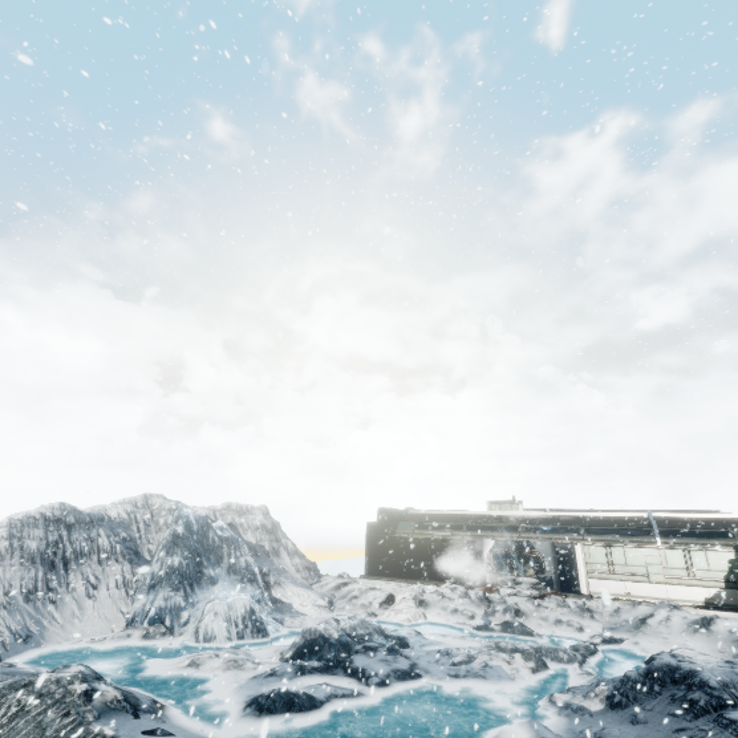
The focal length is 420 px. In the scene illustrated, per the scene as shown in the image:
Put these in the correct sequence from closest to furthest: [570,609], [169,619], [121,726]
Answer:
1. [121,726]
2. [169,619]
3. [570,609]

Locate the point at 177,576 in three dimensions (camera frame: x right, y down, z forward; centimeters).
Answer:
(-926, 1016, 1993)

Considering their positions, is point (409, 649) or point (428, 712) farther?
point (409, 649)

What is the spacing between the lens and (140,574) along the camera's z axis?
2087 cm

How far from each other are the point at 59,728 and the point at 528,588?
23.4 metres

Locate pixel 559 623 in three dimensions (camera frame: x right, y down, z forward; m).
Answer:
(9.00, 12.24, 20.16)

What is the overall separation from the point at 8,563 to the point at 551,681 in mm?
21323

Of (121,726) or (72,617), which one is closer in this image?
(121,726)

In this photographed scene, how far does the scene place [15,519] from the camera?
18.4 meters

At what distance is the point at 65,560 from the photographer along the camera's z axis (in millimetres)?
18848

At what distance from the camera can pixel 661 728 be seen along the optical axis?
31.1ft

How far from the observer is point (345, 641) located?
14482 millimetres

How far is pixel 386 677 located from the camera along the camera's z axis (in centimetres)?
1294

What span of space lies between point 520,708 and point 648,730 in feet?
10.6

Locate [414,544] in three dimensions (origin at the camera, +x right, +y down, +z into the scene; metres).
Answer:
(3.12, 12.43, 29.25)

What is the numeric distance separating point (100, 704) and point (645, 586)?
25.2m

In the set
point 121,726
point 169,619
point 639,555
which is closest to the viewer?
point 121,726

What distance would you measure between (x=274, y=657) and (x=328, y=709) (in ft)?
14.6

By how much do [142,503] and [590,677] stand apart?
24.4 m

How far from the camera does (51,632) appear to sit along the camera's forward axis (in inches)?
626

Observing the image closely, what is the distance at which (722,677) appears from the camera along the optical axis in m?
10.1

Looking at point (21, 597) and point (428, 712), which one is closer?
point (428, 712)

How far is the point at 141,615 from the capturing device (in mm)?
18058
